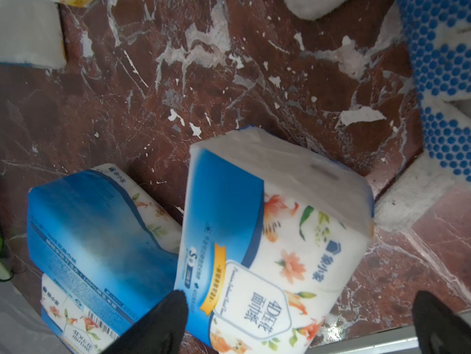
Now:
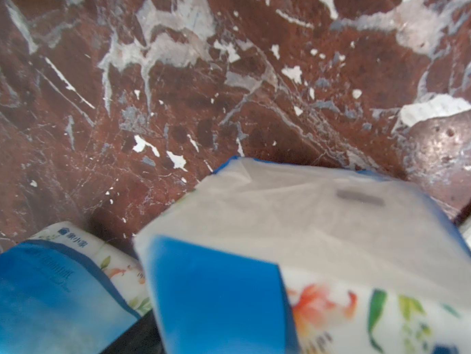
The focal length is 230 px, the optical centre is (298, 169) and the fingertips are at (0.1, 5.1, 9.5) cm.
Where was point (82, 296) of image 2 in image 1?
[118, 213]
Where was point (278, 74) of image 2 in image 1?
[266, 80]
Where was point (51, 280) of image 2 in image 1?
[100, 197]
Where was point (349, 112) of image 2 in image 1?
[309, 111]
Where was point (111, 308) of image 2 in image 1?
[134, 226]
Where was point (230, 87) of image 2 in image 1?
[236, 85]
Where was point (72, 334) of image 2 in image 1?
[109, 233]
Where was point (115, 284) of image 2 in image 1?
[139, 212]
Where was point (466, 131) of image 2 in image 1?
[381, 133]
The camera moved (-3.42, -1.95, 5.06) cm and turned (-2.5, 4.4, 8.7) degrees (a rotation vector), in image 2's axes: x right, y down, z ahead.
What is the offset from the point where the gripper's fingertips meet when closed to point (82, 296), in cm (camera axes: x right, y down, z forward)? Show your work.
Match in image 1: (118, 213)
Lens distortion: small
With the camera's turn undone = (118, 213) rotated by (2.5, -4.4, -8.7) degrees = (99, 235)
Shift in y = 235 - 296 = -61 px
Pixels from centre = 235 - 169 = 66 px
Depth = (focal length * move down - pixels from centre * move ahead) / shift = (230 * (-1.95) - 66 * 5.06) / (-61) = (-448.5 - 333.96) / (-61) = -782.46 / (-61) = 12.8 cm
Right of the camera ≈ -12.0 cm
Down from the camera ≈ 6.6 cm
Offset = (right, down, depth) - fingertips = (-12.0, 6.6, 12.8) - (0.1, 5.1, 9.5) = (-12.1, 1.5, 3.3) cm
Would the fingertips close on that exact spot? no
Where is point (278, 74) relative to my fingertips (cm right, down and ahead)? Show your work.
Match in image 1: (266, 80)
Lens distortion: small
With the camera's turn undone = (266, 80) rotated by (2.5, -4.4, -8.7) degrees = (233, 74)
Shift in x = 233 - 278 = -45 px
Pixels from centre = 233 - 298 = -65 px
Depth = (focal length * move right - pixels from centre * move ahead) / shift = (230 * (-3.42) - (-65) * 5.06) / (-45) = (-786.6 - (-328.9)) / (-45) = -457.7 / (-45) = 10.2 cm
Right of the camera ≈ -0.9 cm
Down from the camera ≈ -3.9 cm
Offset = (right, down, depth) - fingertips = (-0.9, -3.9, 10.2) - (0.1, 5.1, 9.5) = (-1.0, -9.0, 0.7) cm
Would the fingertips close on that exact spot? no
